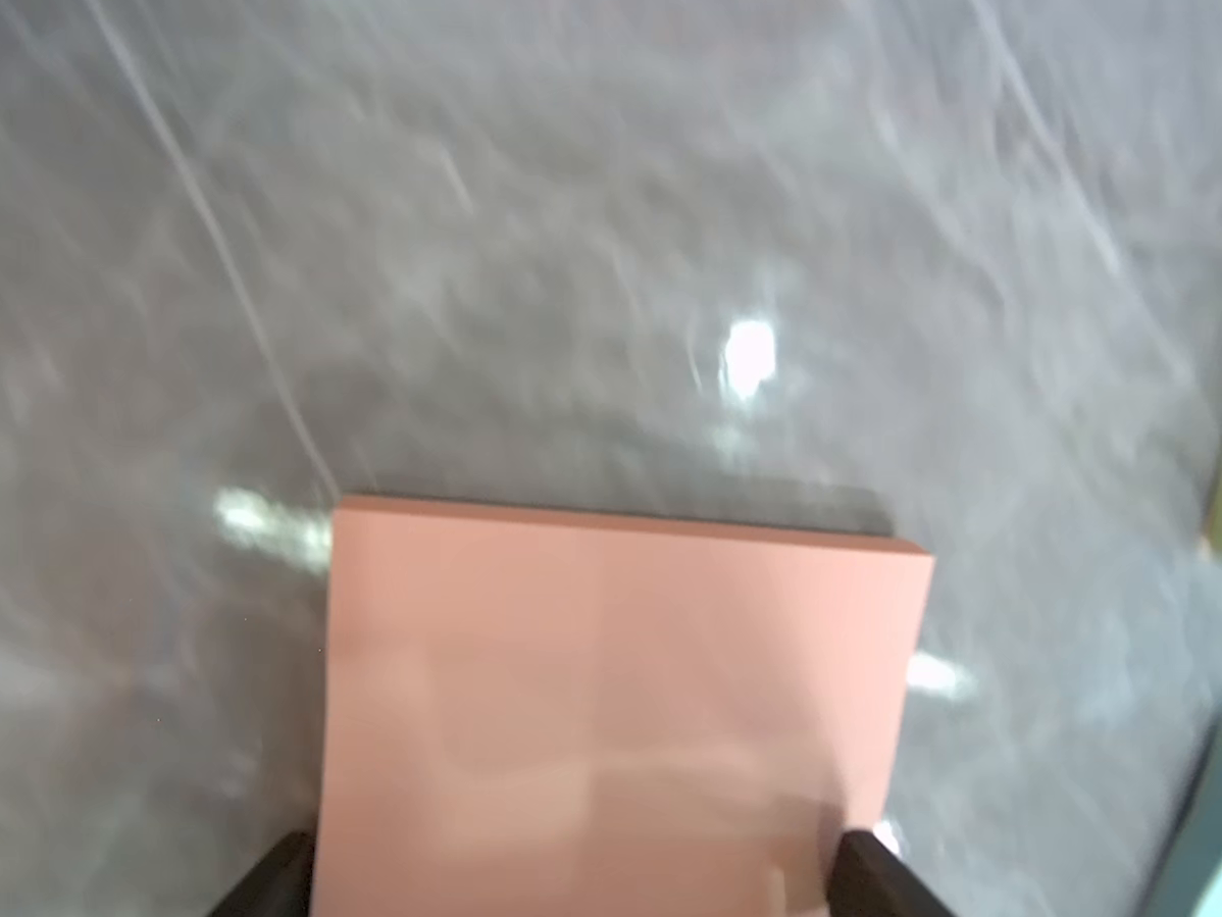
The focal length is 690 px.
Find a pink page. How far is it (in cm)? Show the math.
Location: (614, 699)
Endpoints: (323, 800), (836, 837)
Apparent size = √((836 − 323)² + (837 − 800)²) = 514 px
Physical size ≈ 6.8 cm
Distance from the camera = focal length × physical size / apparent size = 690 × 6.8 / 514 = 9.1 cm
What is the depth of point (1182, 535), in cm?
10.1
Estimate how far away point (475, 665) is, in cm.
8.6
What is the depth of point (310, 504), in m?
0.088
